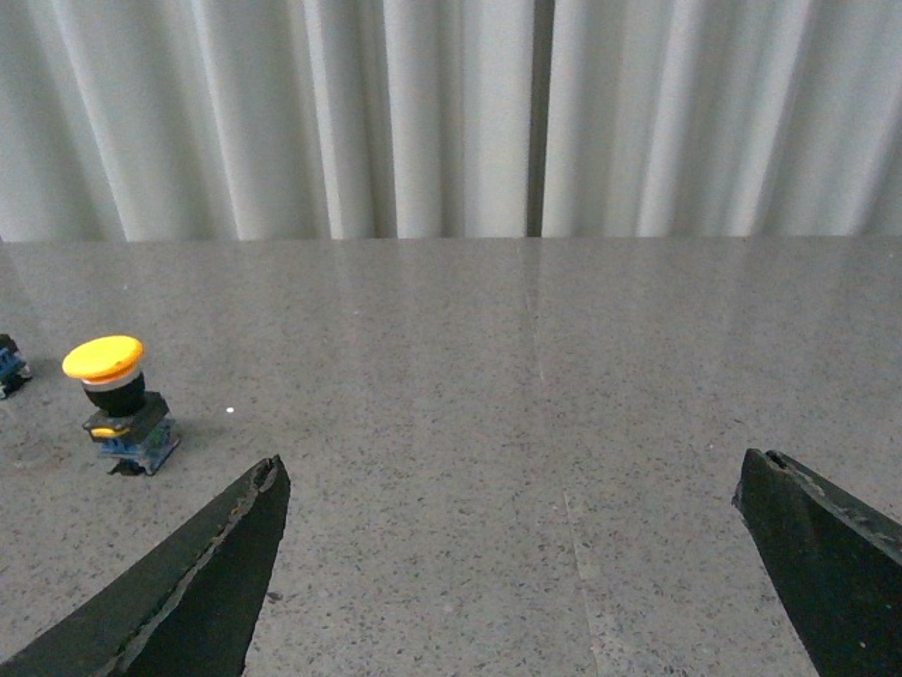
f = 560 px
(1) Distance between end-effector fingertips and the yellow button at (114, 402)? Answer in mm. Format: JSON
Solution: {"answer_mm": 284}
